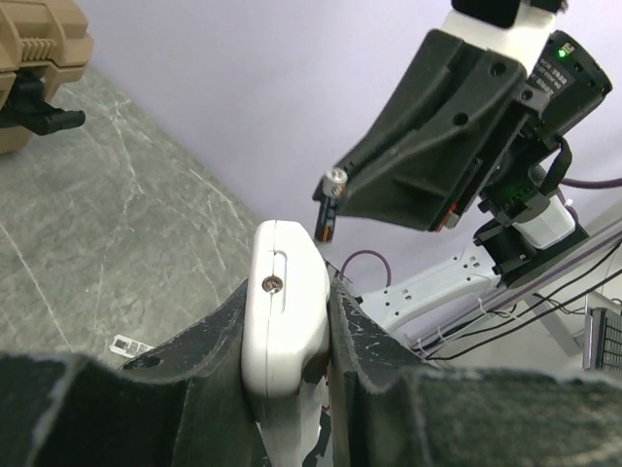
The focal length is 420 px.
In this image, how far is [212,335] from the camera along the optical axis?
9.2cm

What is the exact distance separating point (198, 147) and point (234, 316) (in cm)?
80.4

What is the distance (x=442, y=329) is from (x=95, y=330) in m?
0.653

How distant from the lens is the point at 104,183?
63.3cm

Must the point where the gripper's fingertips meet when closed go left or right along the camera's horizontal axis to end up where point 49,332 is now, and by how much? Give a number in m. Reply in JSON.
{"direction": "left", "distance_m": 0.276}

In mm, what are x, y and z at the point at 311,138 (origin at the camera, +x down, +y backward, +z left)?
(-179, -795, -1)

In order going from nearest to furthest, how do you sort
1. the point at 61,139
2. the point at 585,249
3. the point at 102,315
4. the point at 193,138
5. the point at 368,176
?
the point at 368,176
the point at 102,315
the point at 61,139
the point at 585,249
the point at 193,138

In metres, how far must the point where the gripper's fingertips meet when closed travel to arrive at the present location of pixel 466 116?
0.129

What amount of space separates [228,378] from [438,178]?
0.608 ft

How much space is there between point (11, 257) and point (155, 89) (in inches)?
18.70

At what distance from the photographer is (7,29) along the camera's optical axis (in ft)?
1.265

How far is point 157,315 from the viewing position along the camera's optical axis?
0.550 m

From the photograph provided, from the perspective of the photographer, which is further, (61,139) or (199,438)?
(61,139)

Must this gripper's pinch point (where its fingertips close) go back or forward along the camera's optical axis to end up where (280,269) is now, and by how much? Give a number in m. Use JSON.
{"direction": "back", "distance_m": 0.046}

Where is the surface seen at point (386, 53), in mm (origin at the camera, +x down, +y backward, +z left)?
(-300, -697, -126)

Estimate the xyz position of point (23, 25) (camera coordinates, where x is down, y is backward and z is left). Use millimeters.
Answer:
(-199, -402, 276)

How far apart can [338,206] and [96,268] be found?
0.450m

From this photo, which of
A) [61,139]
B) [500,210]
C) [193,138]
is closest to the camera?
[500,210]

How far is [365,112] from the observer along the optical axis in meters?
0.749

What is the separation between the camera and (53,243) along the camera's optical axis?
515mm

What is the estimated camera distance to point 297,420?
105 millimetres

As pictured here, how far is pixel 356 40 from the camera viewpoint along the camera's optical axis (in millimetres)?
701

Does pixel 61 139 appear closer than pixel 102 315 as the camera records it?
No

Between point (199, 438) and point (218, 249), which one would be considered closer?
point (199, 438)

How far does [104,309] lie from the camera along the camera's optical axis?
506 mm

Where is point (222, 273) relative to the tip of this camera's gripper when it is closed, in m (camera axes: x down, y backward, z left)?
(0.047, -0.530, 0.139)

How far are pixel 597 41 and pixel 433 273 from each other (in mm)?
454
